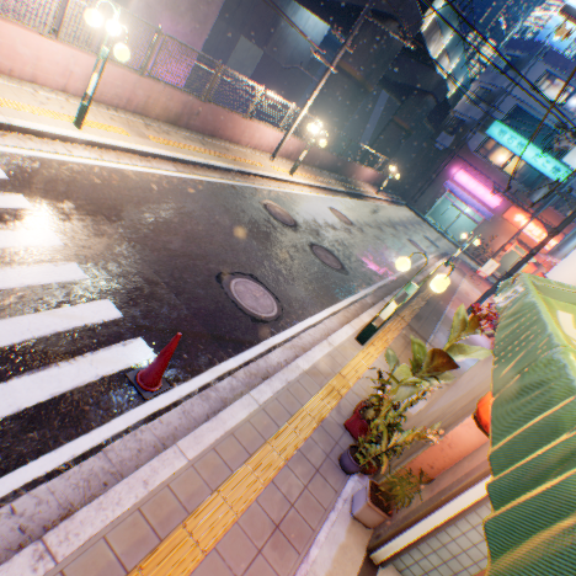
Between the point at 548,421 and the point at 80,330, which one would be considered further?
the point at 80,330

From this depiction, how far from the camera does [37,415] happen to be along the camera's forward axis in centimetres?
358

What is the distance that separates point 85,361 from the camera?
14.1 ft

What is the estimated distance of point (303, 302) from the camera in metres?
8.74

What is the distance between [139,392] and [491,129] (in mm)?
38729

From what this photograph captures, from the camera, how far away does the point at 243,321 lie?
6751mm

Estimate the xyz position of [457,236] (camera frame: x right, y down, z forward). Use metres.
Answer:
(16.95, -5.13, 40.21)

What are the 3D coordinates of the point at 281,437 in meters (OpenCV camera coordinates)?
(-0.09, 1.87, 4.92)

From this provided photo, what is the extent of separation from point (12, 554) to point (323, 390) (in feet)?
14.1

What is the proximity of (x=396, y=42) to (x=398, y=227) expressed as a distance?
10.3m

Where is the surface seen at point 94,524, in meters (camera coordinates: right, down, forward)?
(-1.51, 1.84, 3.02)

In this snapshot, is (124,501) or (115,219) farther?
(115,219)

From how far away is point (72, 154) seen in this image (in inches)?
298

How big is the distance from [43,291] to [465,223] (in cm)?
4107

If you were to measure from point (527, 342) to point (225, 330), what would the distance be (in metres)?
4.91

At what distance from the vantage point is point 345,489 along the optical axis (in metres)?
4.92

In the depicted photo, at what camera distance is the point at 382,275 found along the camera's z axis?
14.3 m

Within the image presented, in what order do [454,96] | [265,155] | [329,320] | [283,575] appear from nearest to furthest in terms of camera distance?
[283,575]
[329,320]
[265,155]
[454,96]

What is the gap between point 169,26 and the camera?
11.5m

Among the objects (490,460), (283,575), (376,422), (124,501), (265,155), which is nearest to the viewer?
(490,460)

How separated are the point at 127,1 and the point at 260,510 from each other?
41.2ft

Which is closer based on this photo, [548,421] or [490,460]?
[548,421]

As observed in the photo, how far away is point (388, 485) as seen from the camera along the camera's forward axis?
4.78 meters
